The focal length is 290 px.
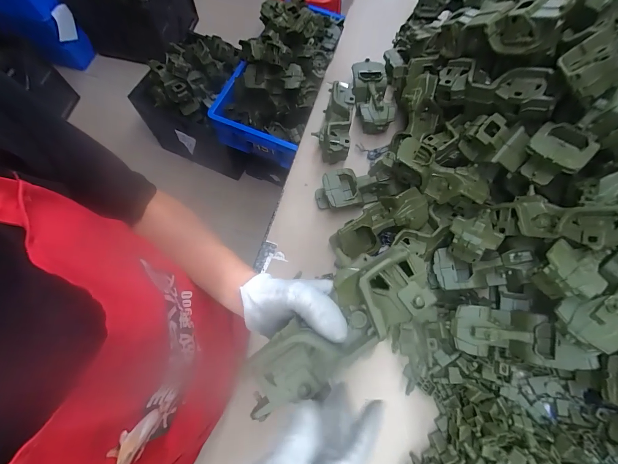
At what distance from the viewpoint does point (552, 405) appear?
49.3 cm

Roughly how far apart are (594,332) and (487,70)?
444 millimetres

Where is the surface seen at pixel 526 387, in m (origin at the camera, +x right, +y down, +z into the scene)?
(0.376, 0.268, 0.505)

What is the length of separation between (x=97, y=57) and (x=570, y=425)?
2.273m

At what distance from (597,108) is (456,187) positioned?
210 mm

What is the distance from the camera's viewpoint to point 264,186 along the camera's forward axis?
4.646 ft

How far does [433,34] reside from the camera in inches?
23.81

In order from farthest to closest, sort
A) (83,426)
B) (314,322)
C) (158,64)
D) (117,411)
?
(158,64) → (314,322) → (117,411) → (83,426)

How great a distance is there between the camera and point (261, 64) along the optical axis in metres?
0.840

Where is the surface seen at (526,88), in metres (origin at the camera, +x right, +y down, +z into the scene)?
(0.345, -0.228, 0.464)

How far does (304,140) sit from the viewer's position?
2.110ft

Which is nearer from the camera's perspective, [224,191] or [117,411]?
[117,411]

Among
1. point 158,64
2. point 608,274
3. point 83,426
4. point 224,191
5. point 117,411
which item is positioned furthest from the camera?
point 224,191

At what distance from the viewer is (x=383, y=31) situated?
1.222m

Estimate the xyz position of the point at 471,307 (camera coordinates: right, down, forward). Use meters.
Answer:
(0.267, 0.124, 0.480)

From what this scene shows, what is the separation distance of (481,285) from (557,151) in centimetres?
23.3

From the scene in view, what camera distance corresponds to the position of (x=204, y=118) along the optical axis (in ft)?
3.848

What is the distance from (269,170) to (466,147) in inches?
36.55

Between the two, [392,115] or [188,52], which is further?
[188,52]

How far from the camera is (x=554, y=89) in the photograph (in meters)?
0.443

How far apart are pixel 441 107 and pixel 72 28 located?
5.957ft

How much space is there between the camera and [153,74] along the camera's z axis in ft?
3.632

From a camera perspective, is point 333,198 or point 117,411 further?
point 333,198
